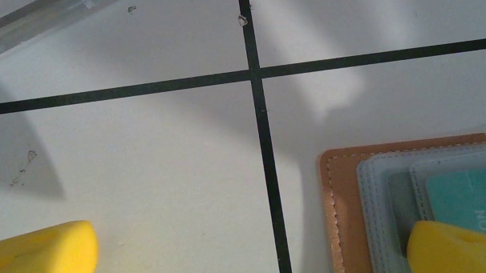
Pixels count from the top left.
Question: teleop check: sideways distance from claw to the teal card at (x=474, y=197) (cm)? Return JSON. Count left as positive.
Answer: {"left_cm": -6.6}

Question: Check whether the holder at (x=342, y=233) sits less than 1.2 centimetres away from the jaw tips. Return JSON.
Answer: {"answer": false}

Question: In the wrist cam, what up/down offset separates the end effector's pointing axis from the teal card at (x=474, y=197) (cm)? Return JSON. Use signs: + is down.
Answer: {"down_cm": -1.1}

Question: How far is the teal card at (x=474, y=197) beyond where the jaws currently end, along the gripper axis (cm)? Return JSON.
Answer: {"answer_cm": 0.5}

